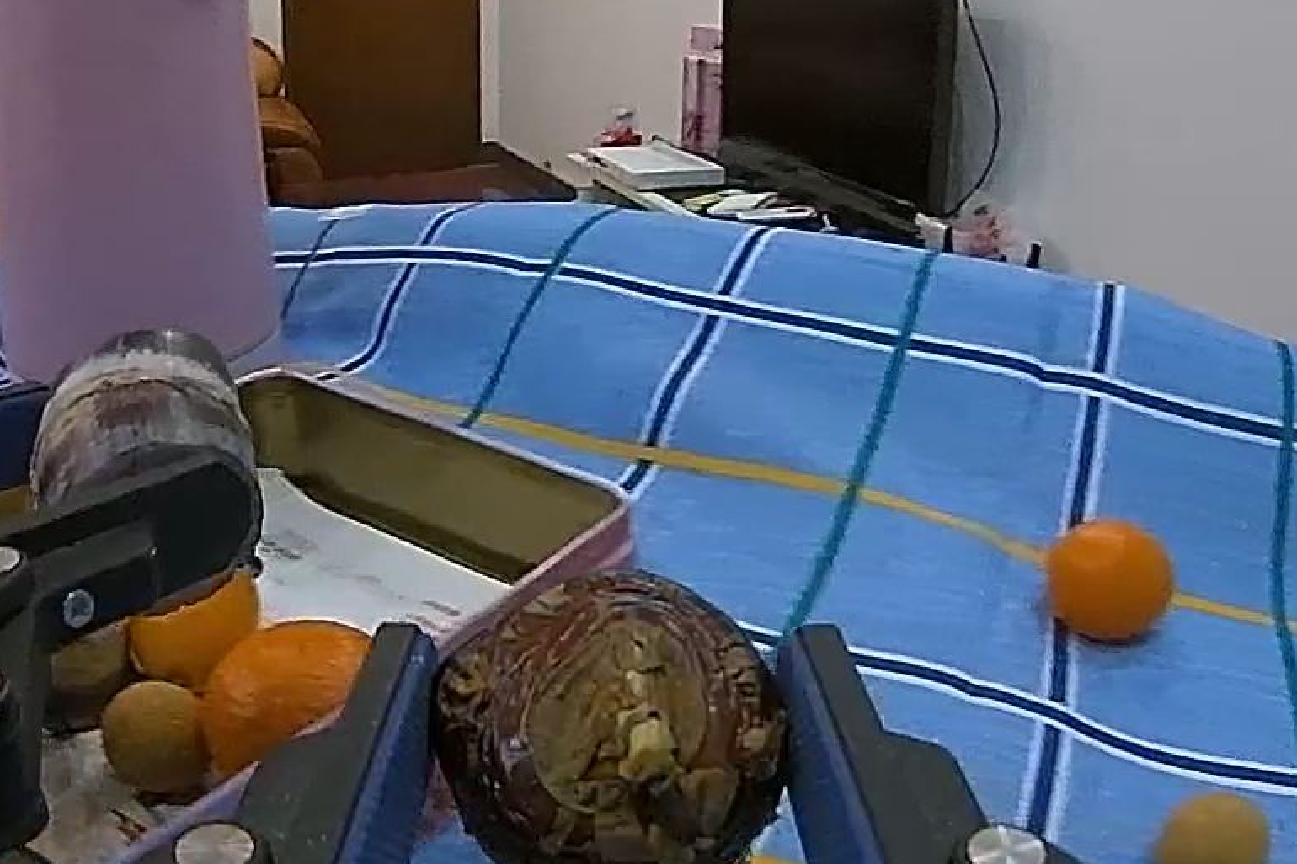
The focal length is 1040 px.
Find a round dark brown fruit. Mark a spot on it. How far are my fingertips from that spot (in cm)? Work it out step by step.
Where the fingertips would meet: pixel (606, 670), depth: about 12.9 cm
Round dark brown fruit: pixel (610, 735), depth: about 10.3 cm
Forward = object depth - fingertip depth = 10.3 - 12.9 = -2.6 cm
Right of the fingertips: about 0.0 cm
Down from the fingertips: about 0.0 cm
Straight-line distance = sqrt(forward^2 + right^2 + down^2) = sqrt((-2.6)^2 + 0.0^2 + 0.0^2) = 2.6 cm
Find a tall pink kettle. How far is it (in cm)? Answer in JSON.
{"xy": [115, 118], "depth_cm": 37.7}
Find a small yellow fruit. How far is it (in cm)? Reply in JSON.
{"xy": [1210, 848], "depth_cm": 18.0}
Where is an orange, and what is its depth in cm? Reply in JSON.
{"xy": [1107, 575], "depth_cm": 27.2}
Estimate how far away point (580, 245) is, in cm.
46.2
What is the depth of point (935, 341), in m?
0.39
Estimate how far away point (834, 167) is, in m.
2.01
